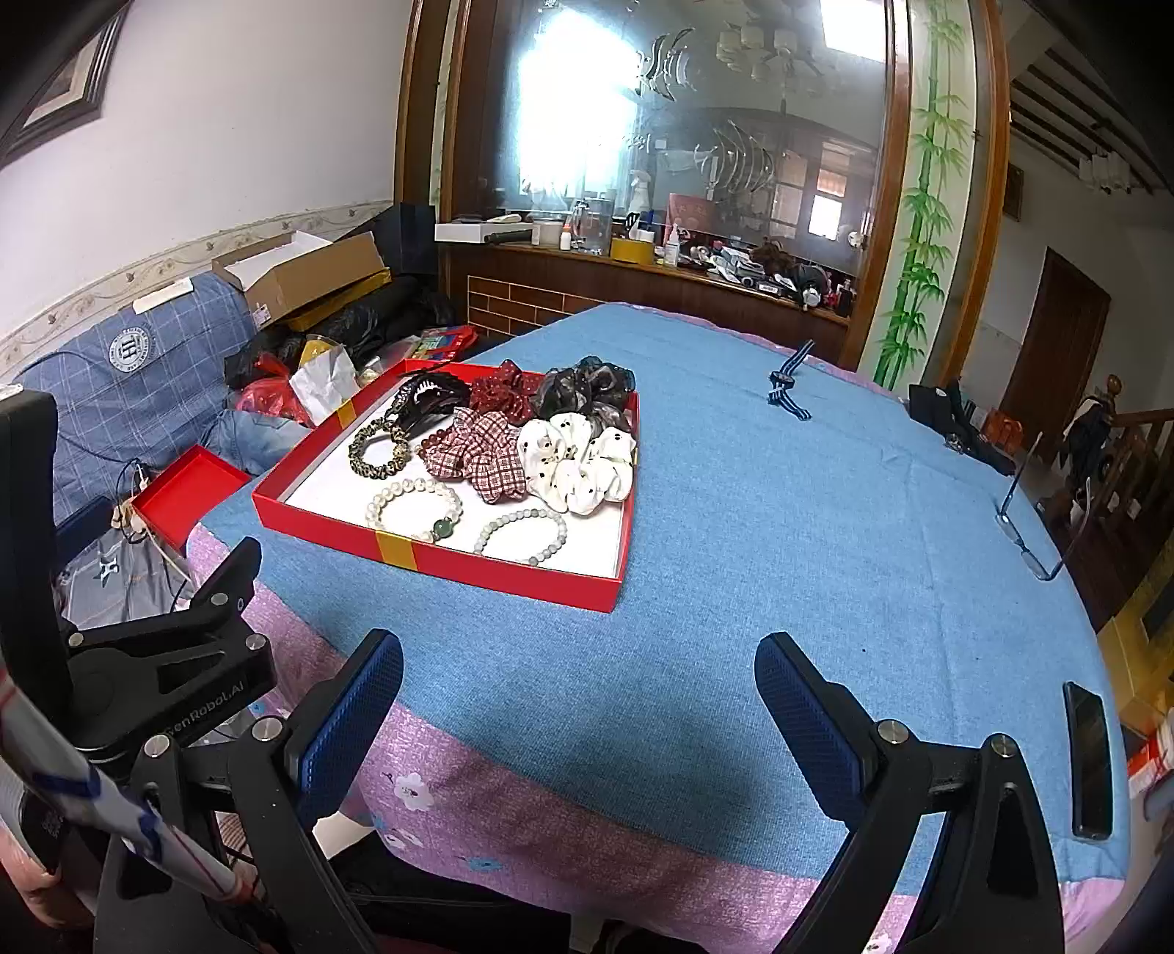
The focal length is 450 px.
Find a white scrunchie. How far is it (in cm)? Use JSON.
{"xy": [577, 472], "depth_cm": 31.9}
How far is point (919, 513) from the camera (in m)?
0.395
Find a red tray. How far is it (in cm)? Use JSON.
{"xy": [197, 481], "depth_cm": 74.0}
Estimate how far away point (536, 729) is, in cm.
20.1
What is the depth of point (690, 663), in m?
0.242
